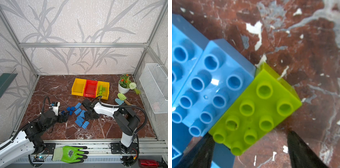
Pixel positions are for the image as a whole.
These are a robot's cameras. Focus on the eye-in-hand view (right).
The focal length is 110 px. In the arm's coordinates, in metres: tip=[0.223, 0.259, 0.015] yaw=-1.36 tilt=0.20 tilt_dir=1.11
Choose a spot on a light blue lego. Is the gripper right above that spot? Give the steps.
Light blue lego: at (215, 84)
Where the gripper would land: (248, 135)
Gap right in the picture ≈ -0.019 m
Gap up in the picture ≈ 0.050 m
Picture right, in the arm's axes = (cos(yaw), sin(yaw)) = (cos(-1.36), sin(-1.36)) = (0.209, -0.978)
Picture up, in the arm's axes = (-sin(yaw), cos(yaw)) = (0.978, 0.209)
Move = gap right × picture right + gap up × picture up = -0.019 × (0.209, -0.978) + 0.050 × (0.978, 0.209) = (0.045, 0.029) m
Target = tip + move = (0.223, 0.259) + (0.045, 0.029) = (0.268, 0.288) m
Distance to move = √(0.045² + 0.029²) = 0.054 m
Lined up (within 0.02 m)? 0.054 ≥ 0.02, so no
